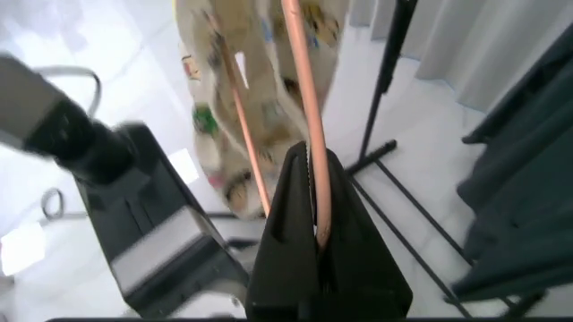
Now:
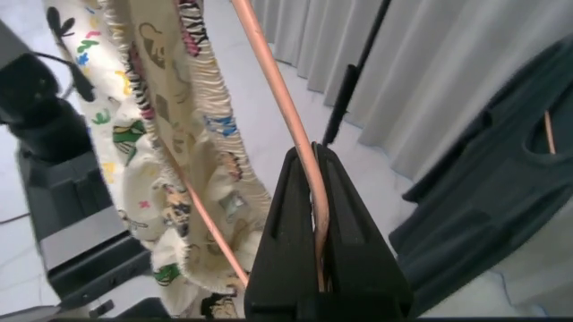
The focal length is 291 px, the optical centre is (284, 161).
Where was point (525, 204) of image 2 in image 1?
out of view
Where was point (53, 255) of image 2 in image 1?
[124, 277]
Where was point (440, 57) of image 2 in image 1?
out of view
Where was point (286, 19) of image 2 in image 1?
out of view
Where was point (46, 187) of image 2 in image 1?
[104, 210]
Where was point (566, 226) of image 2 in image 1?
out of view
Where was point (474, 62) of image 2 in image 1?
out of view
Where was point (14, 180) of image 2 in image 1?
hidden
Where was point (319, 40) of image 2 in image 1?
out of view
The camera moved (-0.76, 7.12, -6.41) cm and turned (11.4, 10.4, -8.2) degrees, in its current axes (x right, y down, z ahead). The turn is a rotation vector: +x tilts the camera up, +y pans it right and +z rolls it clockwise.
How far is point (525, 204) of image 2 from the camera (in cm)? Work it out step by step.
Same point in image 1: out of view, so can't triangulate
Estimated depth ≈ 40.3 cm
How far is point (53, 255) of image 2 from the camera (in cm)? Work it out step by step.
Same point in image 1: (124, 277)
Lens distortion: small
Corrected for the turn = (124, 277) rotated by (-11.4, -10.4, 8.2) degrees = (-2, 339)
Disparity in y = 339 - 255 = 84 px
Pixels from centre = 339 - 161 = 178 px
Depth = (focal length × move down - pixels from centre × move ahead) / disparity = (291 × 7.12 - 178 × (-6.41)) / 84 = (2071.92 - (-1140.98)) / 84 = 3212.9 / 84 = 38.2 cm
